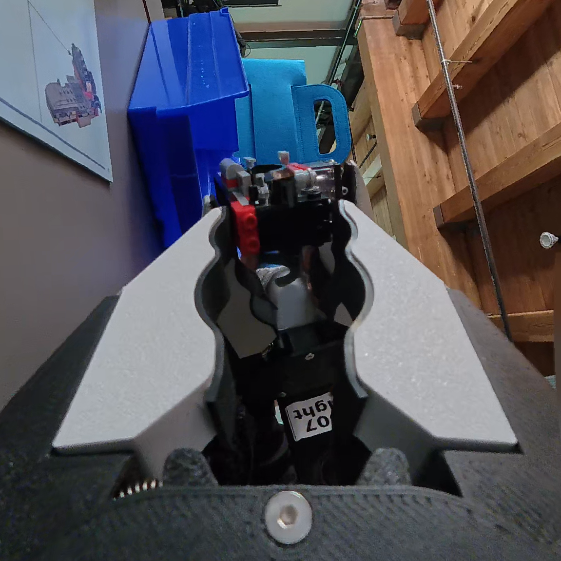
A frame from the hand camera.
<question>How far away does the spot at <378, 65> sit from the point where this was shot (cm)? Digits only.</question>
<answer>446.5</answer>
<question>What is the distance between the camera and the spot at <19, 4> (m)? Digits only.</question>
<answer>0.146</answer>
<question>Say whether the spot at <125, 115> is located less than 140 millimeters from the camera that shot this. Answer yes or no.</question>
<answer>no</answer>
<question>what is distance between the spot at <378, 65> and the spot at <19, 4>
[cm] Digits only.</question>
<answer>513.7</answer>
